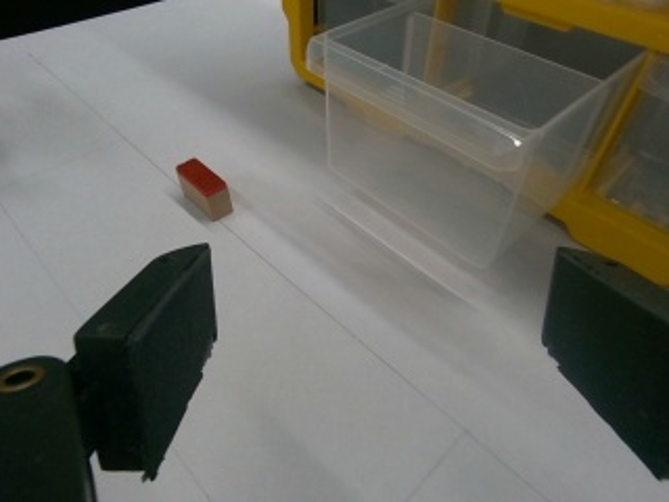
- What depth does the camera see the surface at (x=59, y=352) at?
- 217 millimetres
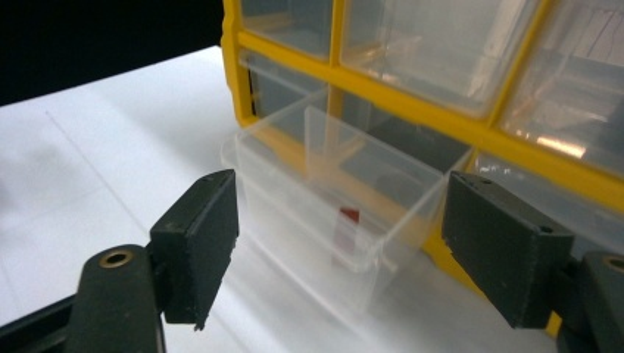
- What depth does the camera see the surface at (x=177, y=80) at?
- 492 millimetres
